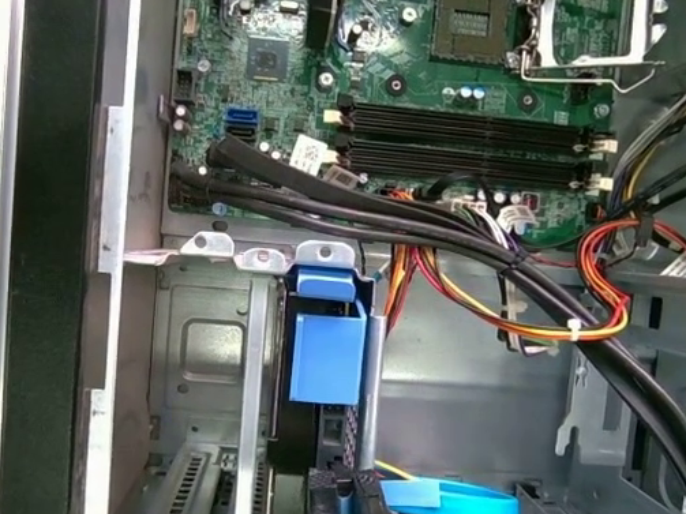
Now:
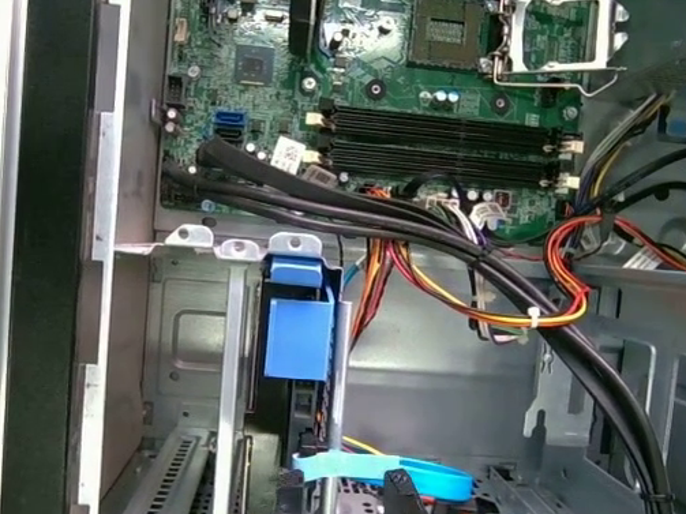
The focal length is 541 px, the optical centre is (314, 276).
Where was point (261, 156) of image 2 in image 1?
[275, 155]
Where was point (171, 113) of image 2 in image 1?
[179, 111]
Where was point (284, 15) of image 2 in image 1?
[299, 6]
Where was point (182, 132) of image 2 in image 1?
[191, 131]
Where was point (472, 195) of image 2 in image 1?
[499, 197]
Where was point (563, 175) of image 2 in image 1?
[595, 176]
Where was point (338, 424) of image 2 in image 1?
[370, 449]
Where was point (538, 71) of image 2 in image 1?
[567, 66]
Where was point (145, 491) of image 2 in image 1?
[155, 513]
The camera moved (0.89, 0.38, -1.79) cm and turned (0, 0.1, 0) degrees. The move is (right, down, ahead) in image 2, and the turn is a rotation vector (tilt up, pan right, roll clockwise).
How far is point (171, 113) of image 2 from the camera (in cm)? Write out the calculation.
In image 1: (179, 111)
Lens distortion: small
Corrected for the turn = (179, 111) rotated by (0, -0.1, 0) degrees = (178, 111)
Shift in x = 178 − 171 = 7 px, too small to triangulate
Estimated depth ≈ 29.8 cm
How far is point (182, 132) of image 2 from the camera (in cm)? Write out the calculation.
In image 1: (191, 131)
Lens distortion: small
Corrected for the turn = (191, 131) rotated by (0, -0.1, 0) degrees = (190, 131)
Shift in x = 190 − 182 = 8 px, too small to triangulate
Estimated depth ≈ 30.9 cm
